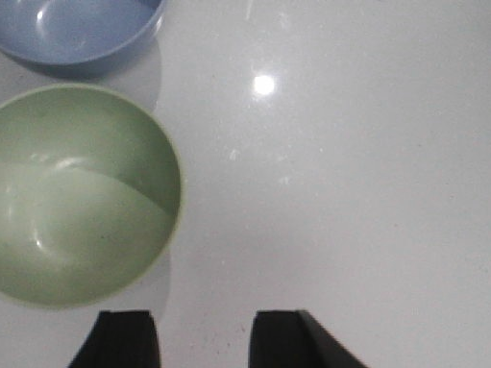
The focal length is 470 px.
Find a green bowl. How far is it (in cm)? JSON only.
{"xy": [62, 201], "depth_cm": 30.6}
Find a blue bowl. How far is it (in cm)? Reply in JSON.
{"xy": [60, 37], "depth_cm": 35.0}
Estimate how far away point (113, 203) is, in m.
0.308
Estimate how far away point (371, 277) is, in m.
0.307
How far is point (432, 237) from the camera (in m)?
0.314
